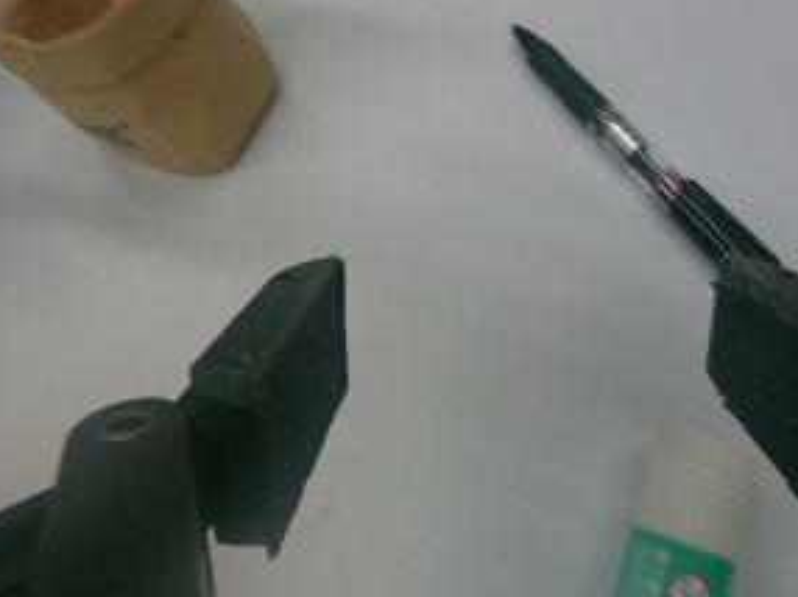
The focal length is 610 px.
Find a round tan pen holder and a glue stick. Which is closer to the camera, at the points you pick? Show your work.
Round tan pen holder: at (146, 65), depth ≈ 19.0 cm
Glue stick: at (690, 528), depth ≈ 14.0 cm
Depths: 14.0 < 19.0
Answer: glue stick
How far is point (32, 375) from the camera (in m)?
0.22
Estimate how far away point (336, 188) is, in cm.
22.7
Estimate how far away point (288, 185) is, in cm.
23.2
